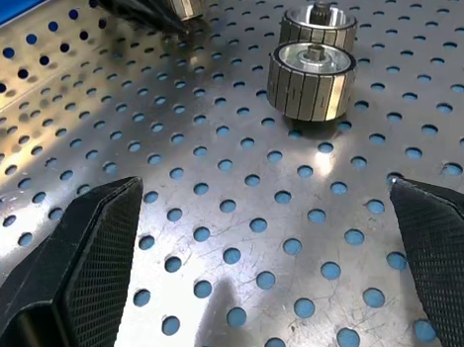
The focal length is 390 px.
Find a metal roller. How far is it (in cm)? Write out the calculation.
Pixel: (312, 76)
Endpoints: (268, 77), (351, 86)
Size in pixels = √((351 − 268)² + (86 − 77)²) = 83 px
Physical size ≈ 3.4 cm
Distance = focal length × physical size ÷ size in pixels = 390 × 3.4 ÷ 83 = 16.0 cm
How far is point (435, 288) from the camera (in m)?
0.081
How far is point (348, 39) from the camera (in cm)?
18.1
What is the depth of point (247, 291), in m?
0.126
